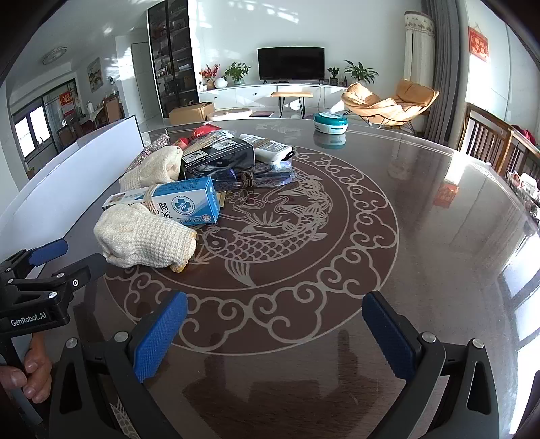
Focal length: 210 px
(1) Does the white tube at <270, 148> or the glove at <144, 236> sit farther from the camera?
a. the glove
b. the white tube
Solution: b
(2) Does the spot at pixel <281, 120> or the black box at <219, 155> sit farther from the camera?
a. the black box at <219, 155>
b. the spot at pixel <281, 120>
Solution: b
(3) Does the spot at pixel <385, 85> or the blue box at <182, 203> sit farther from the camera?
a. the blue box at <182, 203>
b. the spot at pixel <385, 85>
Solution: b
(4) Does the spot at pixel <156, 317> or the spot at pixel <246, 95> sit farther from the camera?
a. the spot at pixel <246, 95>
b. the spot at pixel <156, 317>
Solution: a
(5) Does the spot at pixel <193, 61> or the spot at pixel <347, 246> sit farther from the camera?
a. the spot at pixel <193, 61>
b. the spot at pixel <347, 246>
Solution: a
